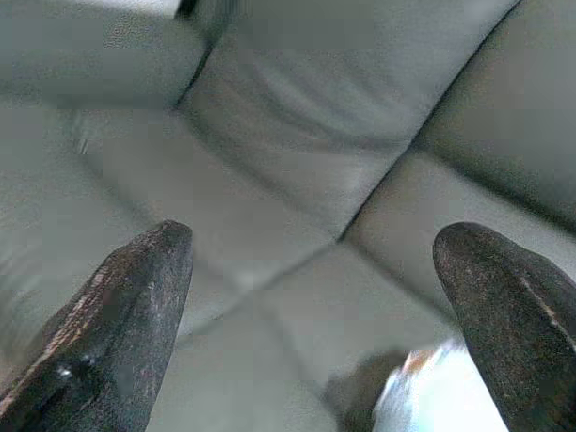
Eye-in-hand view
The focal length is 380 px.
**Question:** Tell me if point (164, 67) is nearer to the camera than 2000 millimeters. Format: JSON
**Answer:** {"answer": true}

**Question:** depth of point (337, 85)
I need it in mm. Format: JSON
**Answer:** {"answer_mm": 771}

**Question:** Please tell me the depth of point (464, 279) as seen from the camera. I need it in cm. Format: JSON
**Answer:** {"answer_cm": 8.9}

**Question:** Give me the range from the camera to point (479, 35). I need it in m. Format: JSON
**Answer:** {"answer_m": 0.685}

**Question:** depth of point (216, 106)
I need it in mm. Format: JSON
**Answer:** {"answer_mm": 847}

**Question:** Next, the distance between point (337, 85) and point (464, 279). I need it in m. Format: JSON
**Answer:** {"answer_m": 0.740}

